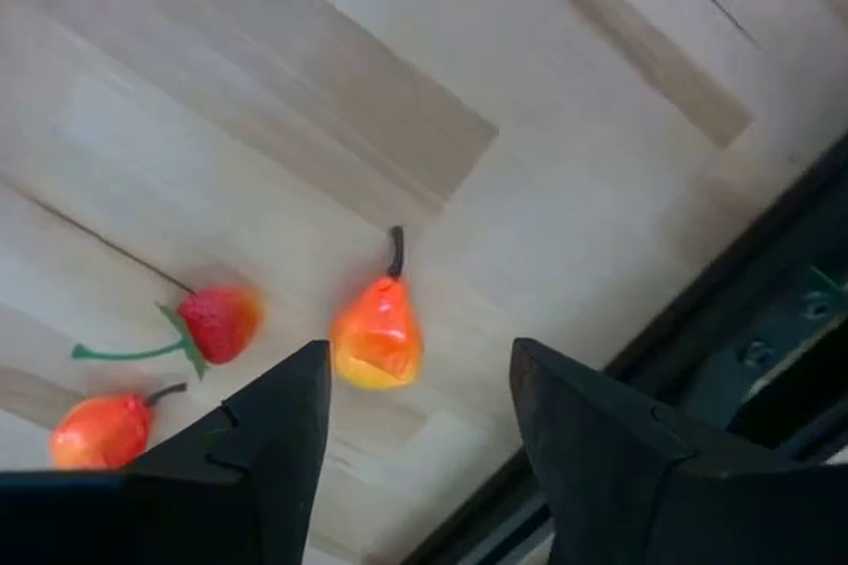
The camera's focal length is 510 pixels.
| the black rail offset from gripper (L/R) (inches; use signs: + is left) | -3.9 |
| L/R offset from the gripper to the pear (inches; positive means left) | 0.5 |
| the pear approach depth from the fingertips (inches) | 1.4 |
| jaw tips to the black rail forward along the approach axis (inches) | 1.4 |
